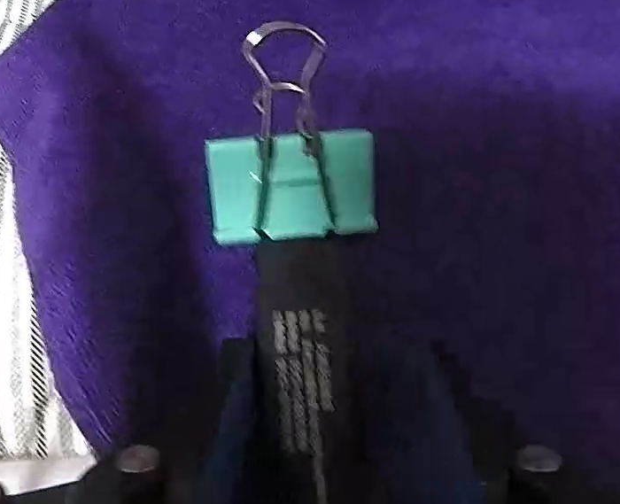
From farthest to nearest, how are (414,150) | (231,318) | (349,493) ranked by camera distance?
(414,150)
(231,318)
(349,493)

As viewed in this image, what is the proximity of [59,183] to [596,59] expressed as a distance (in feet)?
0.597

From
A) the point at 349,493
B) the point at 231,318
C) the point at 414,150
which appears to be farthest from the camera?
the point at 414,150

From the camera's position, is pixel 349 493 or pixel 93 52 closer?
pixel 349 493

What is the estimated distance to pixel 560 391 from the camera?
124 mm

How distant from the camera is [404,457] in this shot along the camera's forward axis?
107 mm

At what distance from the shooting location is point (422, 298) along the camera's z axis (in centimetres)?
13.5

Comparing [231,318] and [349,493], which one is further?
[231,318]

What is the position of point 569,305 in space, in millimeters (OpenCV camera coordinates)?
(69, 15, 133)

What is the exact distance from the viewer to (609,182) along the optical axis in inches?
5.90

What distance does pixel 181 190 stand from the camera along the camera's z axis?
5.65 inches

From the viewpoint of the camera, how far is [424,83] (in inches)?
6.48

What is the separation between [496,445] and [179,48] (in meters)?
0.135

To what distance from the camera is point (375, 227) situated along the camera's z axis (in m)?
0.143

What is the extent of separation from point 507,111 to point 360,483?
0.393 feet

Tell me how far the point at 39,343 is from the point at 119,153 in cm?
5.6

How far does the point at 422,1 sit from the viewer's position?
0.169 m

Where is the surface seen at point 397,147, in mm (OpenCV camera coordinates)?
(25, -30, 154)

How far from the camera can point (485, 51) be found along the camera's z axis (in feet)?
0.561

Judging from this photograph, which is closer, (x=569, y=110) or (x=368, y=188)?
(x=368, y=188)

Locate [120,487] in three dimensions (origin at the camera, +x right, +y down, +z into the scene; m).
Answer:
(-0.029, 0.036, 0.074)

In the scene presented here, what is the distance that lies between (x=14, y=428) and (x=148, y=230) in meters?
0.067

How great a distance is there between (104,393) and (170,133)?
0.080m
